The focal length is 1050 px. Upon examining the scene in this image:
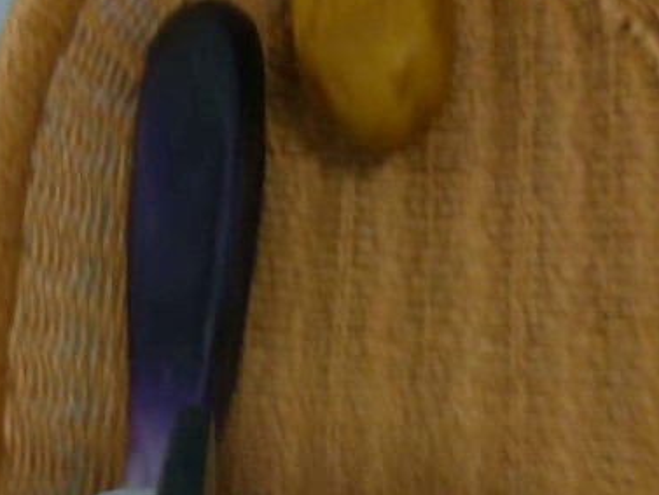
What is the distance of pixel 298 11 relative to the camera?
1.106ft

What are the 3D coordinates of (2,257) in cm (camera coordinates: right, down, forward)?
(-10.4, 0.3, 33.2)

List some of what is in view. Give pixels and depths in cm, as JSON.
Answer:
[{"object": "basket floor", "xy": [499, 333], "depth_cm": 33.2}, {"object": "eggplant", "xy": [193, 228], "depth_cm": 33.5}, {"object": "potato", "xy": [374, 16], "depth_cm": 32.7}]

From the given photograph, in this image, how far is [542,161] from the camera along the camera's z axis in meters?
0.35

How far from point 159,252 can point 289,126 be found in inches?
2.91

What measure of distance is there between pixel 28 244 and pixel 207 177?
63 mm

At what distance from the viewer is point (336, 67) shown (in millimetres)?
328

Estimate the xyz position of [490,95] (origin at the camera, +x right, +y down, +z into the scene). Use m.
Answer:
(0.053, -0.051, 0.362)

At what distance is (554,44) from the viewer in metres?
0.36

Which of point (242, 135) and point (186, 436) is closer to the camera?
point (186, 436)

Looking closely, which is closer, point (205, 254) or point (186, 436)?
point (186, 436)

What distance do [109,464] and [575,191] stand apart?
0.561 ft

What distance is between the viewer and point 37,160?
1.166ft

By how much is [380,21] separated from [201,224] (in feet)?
0.27

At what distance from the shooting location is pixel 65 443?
1.067 feet

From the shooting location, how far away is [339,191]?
363 millimetres

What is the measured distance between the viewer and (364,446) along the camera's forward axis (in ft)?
1.08
